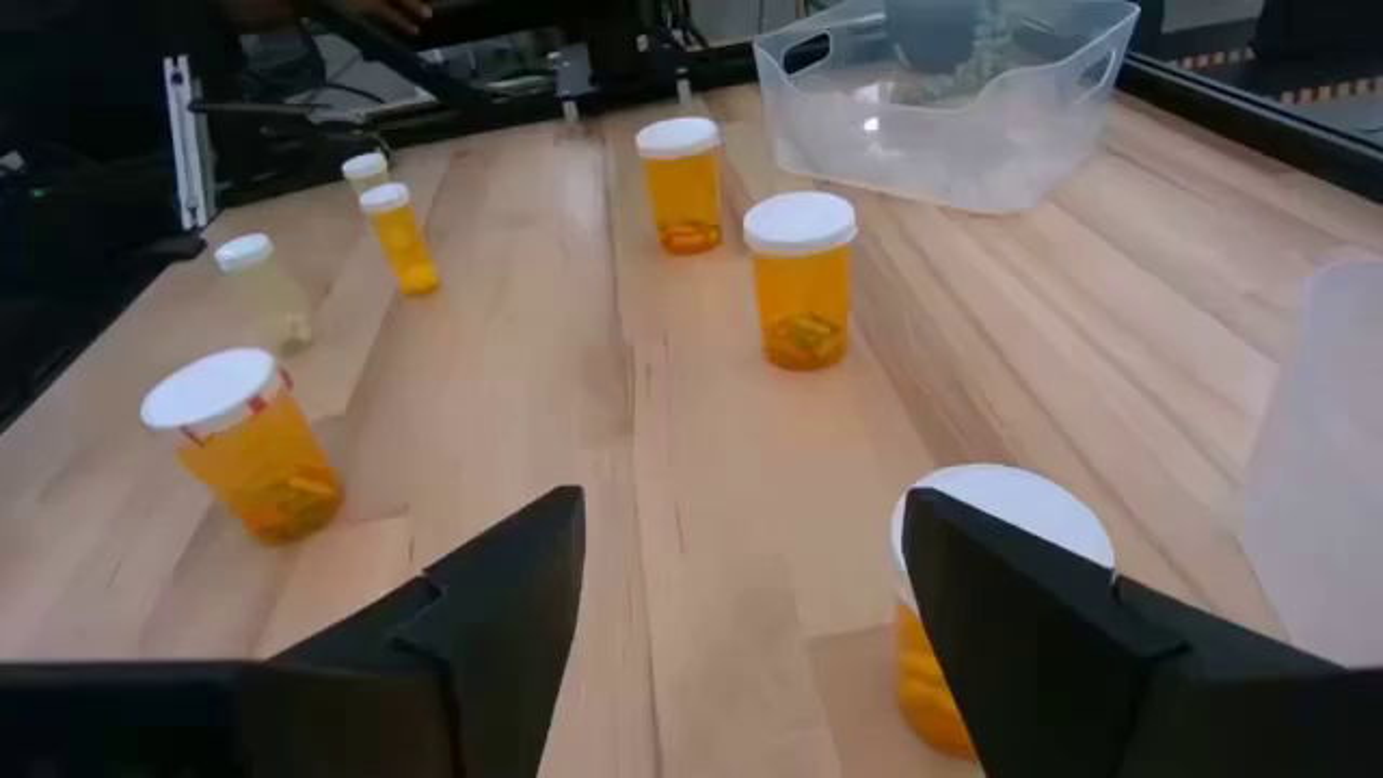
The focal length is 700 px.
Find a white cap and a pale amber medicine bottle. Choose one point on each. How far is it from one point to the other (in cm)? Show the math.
White cap: pixel (800, 223), depth ≈ 27.9 cm
Pale amber medicine bottle: pixel (679, 141), depth ≈ 37.3 cm
Offset across the image ≈ 8.3 cm
Depth offset = 37.3 - 27.9 = 9.4 cm
Total distance = √(offset across the image² + depth offset²) = √(8.3² + 9.4²) = 12.5 cm
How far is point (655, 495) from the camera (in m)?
0.264
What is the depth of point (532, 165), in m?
0.568
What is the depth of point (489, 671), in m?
0.067
